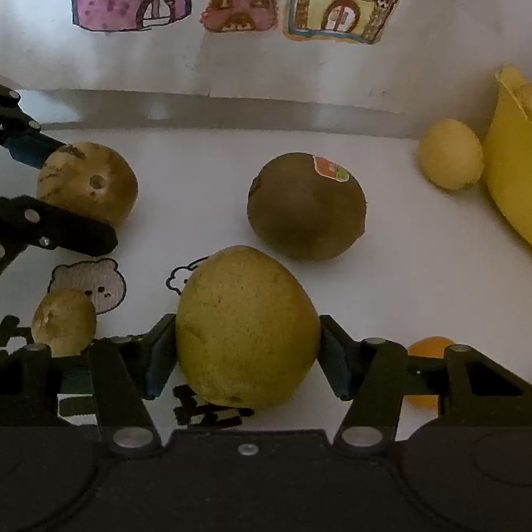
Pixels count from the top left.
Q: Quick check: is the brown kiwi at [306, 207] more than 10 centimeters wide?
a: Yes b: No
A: b
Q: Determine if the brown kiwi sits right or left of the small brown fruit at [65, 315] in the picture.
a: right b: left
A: a
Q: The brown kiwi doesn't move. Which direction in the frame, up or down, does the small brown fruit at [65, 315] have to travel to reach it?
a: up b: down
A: a
